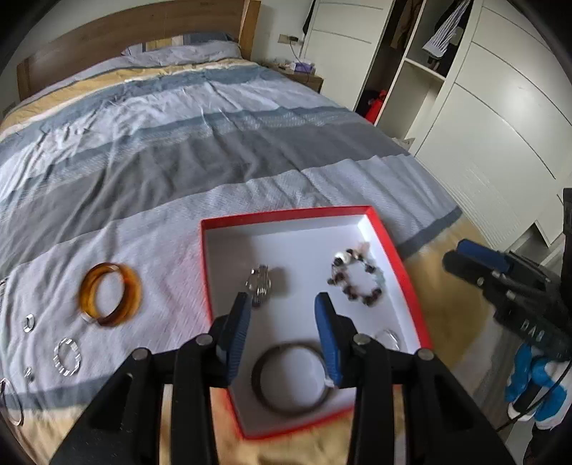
### Which of the red box and the bed cover is at the front, depth-wise?
red box

### Checking: how far is the metal wristwatch from my camera right now? Report lengths in m. Just the number.
0.215

### Report the longest visible dimension of the metal wristwatch. Report lengths in m. Just the number.
0.037

